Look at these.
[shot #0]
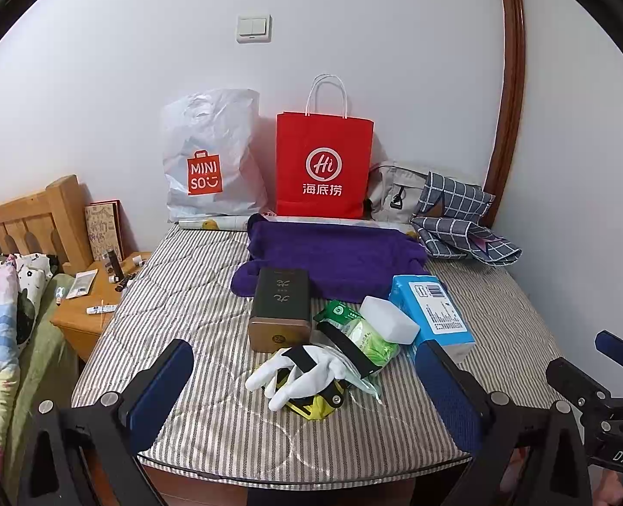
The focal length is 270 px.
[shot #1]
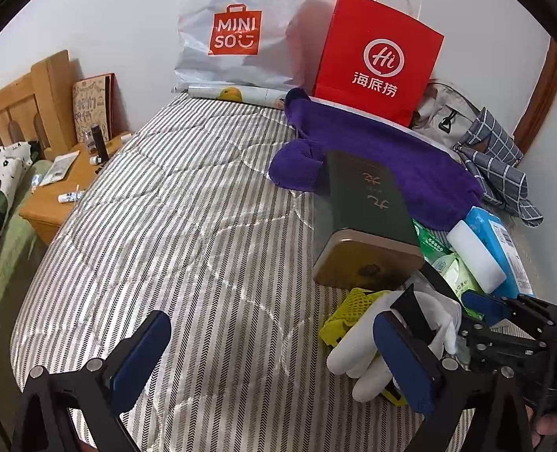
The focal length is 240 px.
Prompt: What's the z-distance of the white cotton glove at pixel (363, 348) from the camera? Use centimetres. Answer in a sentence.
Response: The white cotton glove at pixel (363, 348) has a depth from the camera of 12.7 centimetres.

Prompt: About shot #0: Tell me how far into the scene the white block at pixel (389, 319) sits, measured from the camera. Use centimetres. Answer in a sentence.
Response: Looking through the camera, the white block at pixel (389, 319) is about 33.3 centimetres away.

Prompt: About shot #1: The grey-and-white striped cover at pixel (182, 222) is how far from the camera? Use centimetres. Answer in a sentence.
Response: From the lens, the grey-and-white striped cover at pixel (182, 222) is about 22.0 centimetres away.

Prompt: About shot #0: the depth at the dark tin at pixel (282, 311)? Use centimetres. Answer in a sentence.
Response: The estimated depth of the dark tin at pixel (282, 311) from the camera is 34.0 centimetres.

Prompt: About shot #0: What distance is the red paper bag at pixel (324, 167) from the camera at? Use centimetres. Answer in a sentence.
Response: From the lens, the red paper bag at pixel (324, 167) is about 62.1 centimetres away.

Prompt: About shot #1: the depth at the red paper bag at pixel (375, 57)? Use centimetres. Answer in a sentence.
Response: The camera sees the red paper bag at pixel (375, 57) at a depth of 36.4 centimetres.

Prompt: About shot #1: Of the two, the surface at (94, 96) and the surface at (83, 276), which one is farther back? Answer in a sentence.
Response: Looking at the surface at (94, 96) and the surface at (83, 276), the one further back is the surface at (94, 96).

